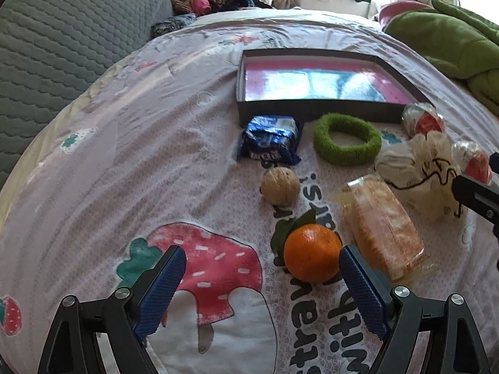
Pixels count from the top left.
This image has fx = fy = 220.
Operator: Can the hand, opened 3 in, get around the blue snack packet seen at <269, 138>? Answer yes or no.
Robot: Yes
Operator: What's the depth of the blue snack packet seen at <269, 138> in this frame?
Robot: 8.0 in
